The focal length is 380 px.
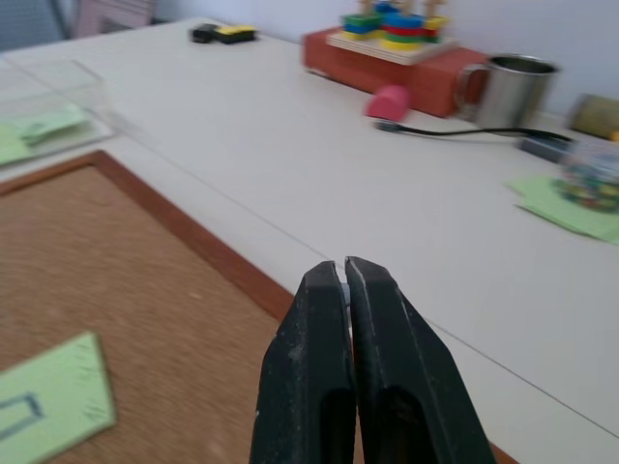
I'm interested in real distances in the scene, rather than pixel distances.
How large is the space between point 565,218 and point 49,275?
40.1 centimetres

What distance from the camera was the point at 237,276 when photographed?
23.5 cm

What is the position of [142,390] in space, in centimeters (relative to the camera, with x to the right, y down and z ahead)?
(-7.7, 7.5, 17.9)

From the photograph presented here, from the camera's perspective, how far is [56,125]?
1.282 ft

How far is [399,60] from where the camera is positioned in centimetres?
48.3

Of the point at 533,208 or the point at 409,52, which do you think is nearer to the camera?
the point at 533,208

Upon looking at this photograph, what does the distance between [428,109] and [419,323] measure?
485 millimetres

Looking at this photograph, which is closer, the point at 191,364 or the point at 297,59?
the point at 191,364

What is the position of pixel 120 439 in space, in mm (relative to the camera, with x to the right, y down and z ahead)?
(-79, 89, 162)

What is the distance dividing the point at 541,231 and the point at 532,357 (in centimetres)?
13.7

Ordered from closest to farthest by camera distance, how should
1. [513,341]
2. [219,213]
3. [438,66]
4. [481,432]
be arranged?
[481,432] < [513,341] < [219,213] < [438,66]

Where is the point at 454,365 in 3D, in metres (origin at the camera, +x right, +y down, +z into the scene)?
(0.025, 0.023, 0.064)

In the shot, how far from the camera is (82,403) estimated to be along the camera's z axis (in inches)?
6.77

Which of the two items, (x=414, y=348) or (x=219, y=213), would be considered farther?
(x=219, y=213)

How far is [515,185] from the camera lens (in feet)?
1.23

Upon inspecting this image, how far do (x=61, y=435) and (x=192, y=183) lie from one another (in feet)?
0.73

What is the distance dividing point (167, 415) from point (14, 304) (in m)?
0.12

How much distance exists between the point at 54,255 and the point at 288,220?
0.539ft

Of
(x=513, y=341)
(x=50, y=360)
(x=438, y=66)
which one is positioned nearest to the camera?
(x=50, y=360)

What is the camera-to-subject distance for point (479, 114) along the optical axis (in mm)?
478

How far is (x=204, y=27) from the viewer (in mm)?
715

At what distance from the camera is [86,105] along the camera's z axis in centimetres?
41.7

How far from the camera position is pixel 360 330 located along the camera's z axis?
0.238 feet
